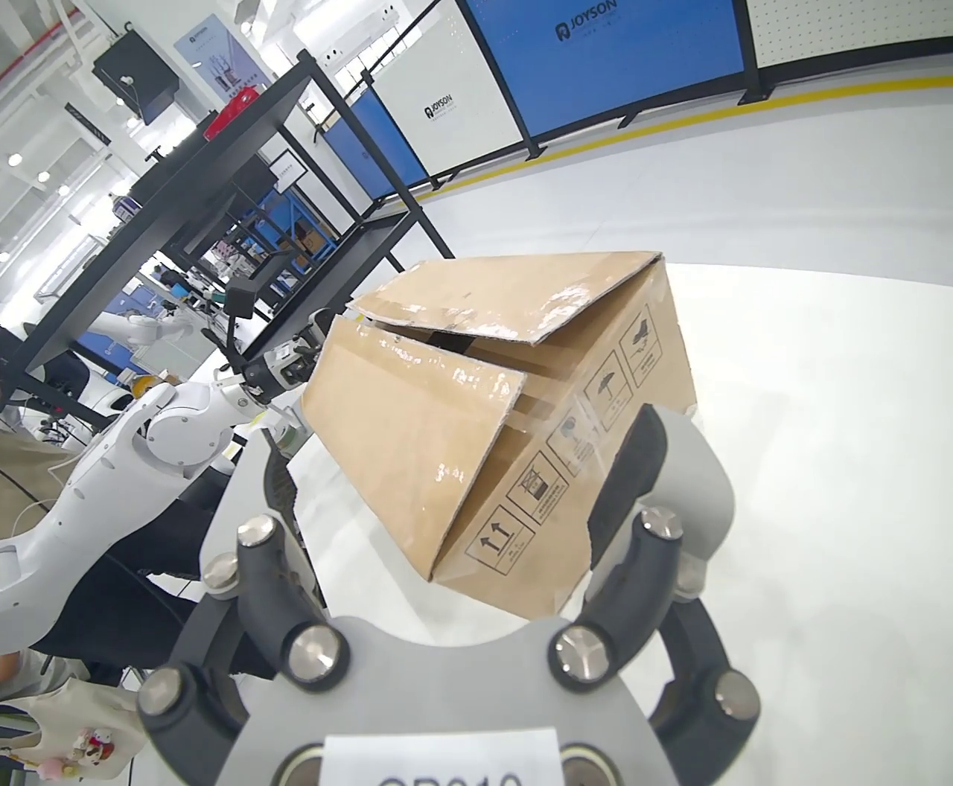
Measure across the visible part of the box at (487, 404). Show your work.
Actual size ≈ 22.7 cm
Edges: (398, 544), (584, 254)
Size in the image = √((584 - 398)² + (544 - 254)²) = 345 px
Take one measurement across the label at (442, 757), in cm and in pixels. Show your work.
Actual size ≈ 3.1 cm
Edges: (323, 757), (560, 757)
Size in the image = 560 - 323 = 237 px
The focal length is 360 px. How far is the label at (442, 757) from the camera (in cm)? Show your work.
Distance from the camera = focal length · actual size / size in the image = 360 · 3.1 / 237 = 4.7 cm
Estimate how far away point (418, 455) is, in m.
0.223
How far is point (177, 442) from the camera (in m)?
0.420
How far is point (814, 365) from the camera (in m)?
0.276
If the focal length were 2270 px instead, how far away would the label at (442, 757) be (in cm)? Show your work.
Distance from the camera = focal length · actual size / size in the image = 2270 · 3.1 / 237 = 29.7 cm
